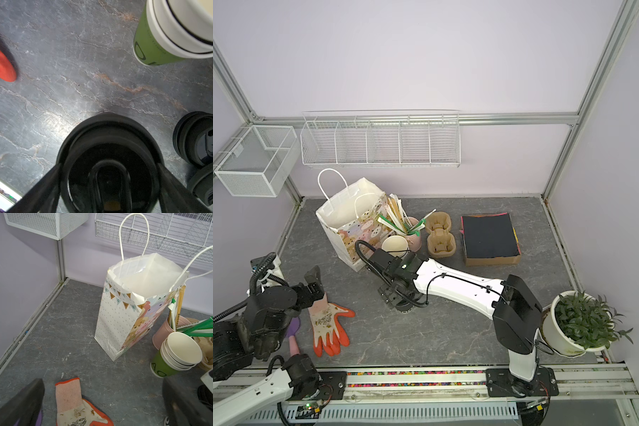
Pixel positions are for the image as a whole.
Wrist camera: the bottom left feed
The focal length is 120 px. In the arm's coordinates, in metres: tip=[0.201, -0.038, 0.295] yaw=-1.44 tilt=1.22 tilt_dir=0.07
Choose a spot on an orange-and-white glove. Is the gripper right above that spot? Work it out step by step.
Orange-and-white glove: pixel (72, 399)
Spot straight below the gripper: (82, 419)
Error right in the image ≈ -0.028 m
Error up in the image ≈ 0.039 m
Image right, in the arm's axes = (cos(yaw), sin(yaw)) = (cos(-1.44), sin(-1.44)) = (0.130, -0.991)
Image up, in the arm's axes = (-sin(yaw), cos(yaw)) = (0.991, 0.130)
Move = error right · image right + error up · image up = -0.028 · (0.130, -0.991) + 0.039 · (0.991, 0.130) = (0.035, 0.033) m
Target = tip + move = (0.201, -0.038) + (0.035, 0.033) = (0.236, -0.005) m
Length of the move = √(0.035² + 0.033²) = 0.048 m
Lined up (within 0.02 m)? 0.048 ≥ 0.02, so no
